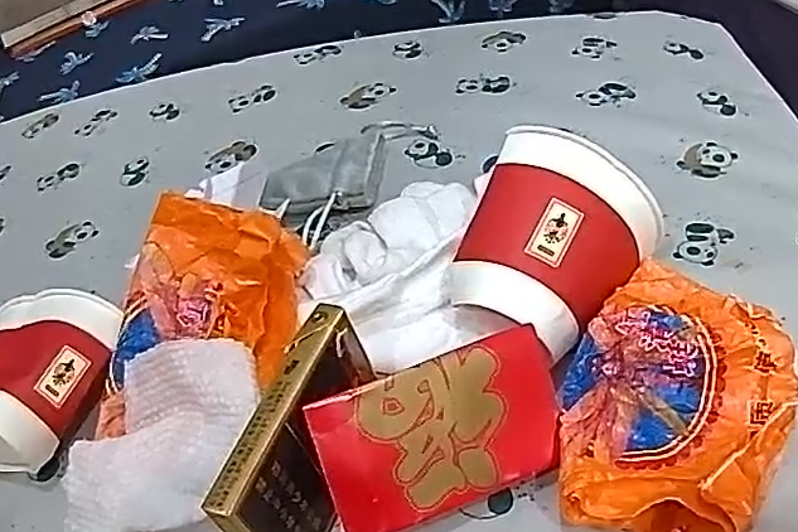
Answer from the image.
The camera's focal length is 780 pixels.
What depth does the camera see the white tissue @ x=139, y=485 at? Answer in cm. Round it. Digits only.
27

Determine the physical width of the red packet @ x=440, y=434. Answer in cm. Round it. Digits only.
5

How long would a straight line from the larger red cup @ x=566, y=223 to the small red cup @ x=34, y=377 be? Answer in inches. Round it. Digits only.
9

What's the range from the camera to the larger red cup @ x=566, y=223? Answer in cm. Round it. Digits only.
31

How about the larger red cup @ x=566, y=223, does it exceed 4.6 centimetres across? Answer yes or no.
yes

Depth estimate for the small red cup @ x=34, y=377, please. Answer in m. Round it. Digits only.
0.30

